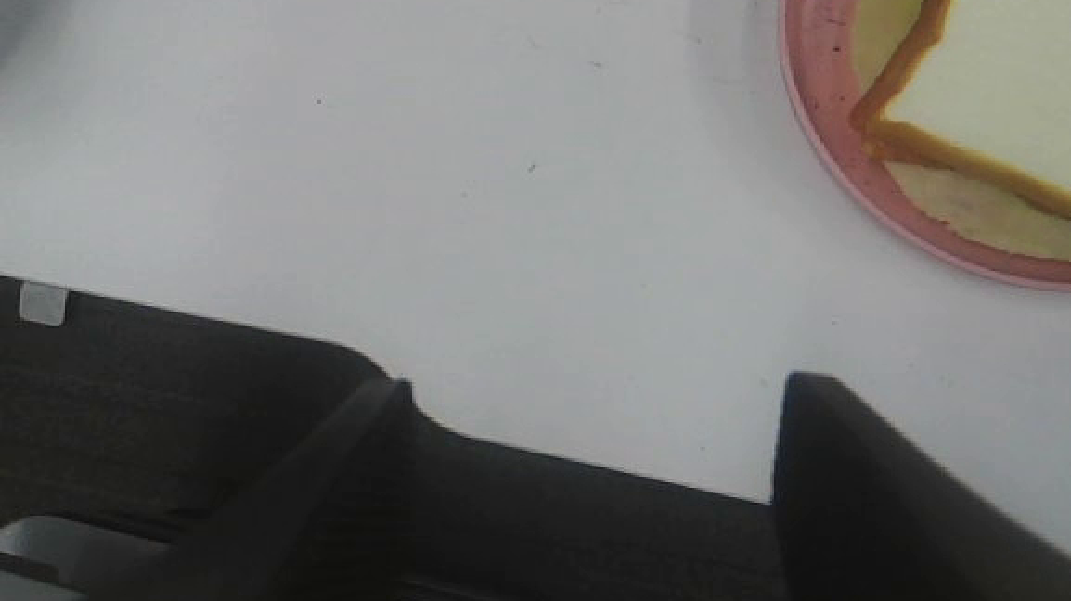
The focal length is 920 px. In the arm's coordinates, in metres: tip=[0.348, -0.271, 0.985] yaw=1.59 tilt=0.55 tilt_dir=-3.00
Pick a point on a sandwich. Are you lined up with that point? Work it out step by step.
Sandwich: at (1049, 45)
Where the gripper would land: (628, 400)
Offset right in the picture ≈ 0.154 m
Offset up in the picture ≈ 0.127 m
Picture right, in the arm's axes = (cos(yaw), sin(yaw)) = (cos(1.59), sin(1.59)) = (-0.019, 1.000)
Picture up, in the arm's axes = (-sin(yaw), cos(yaw)) = (-1.000, -0.019)
Move = offset right × picture right + offset up × picture up = 0.154 × (-0.019, 1.000) + 0.127 × (-1.000, -0.019) = (-0.130, 0.152) m
Target = tip + move = (0.348, -0.271) + (-0.130, 0.152) = (0.218, -0.119) m
Distance to move = √((-0.130)² + 0.152²) = 0.200 m
Lined up (within 0.02 m)? 0.200 ≥ 0.02, so no
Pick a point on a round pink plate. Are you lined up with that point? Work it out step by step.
Round pink plate: at (817, 19)
Where the gripper would land: (628, 400)
Offset right in the picture ≈ 0.082 m
Offset up in the picture ≈ 0.159 m
Picture right, in the arm's axes = (cos(yaw), sin(yaw)) = (cos(1.59), sin(1.59)) = (-0.019, 1.000)
Picture up, in the arm's axes = (-sin(yaw), cos(yaw)) = (-1.000, -0.019)
Move = offset right × picture right + offset up × picture up = 0.082 × (-0.019, 1.000) + 0.159 × (-1.000, -0.019) = (-0.161, 0.079) m
Target = tip + move = (0.348, -0.271) + (-0.161, 0.079) = (0.187, -0.192) m
Distance to move = √((-0.161)² + 0.079²) = 0.179 m
Lined up (within 0.02 m)? 0.179 ≥ 0.02, so no
